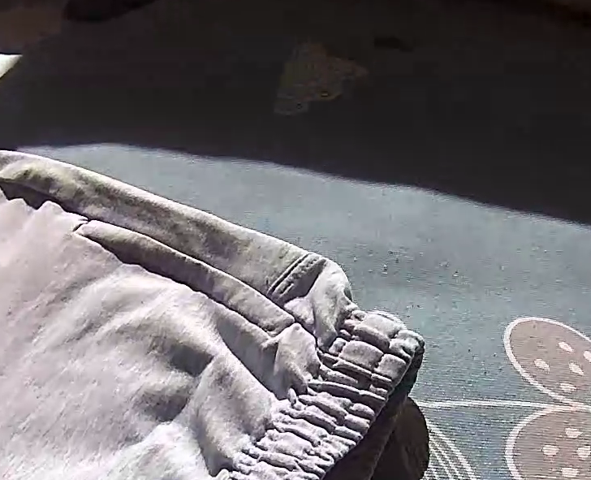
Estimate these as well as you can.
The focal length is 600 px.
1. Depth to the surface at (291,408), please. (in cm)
Maybe 25.5 cm.
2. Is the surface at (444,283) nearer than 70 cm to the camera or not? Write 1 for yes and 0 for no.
1
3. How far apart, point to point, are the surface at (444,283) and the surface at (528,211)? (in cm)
About 9.9 cm, straight-line.
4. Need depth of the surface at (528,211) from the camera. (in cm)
Its depth is about 37.8 cm.
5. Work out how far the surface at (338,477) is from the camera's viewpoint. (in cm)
I'd estimate 23.7 cm.
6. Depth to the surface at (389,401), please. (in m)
The surface at (389,401) sits about 0.264 m away.
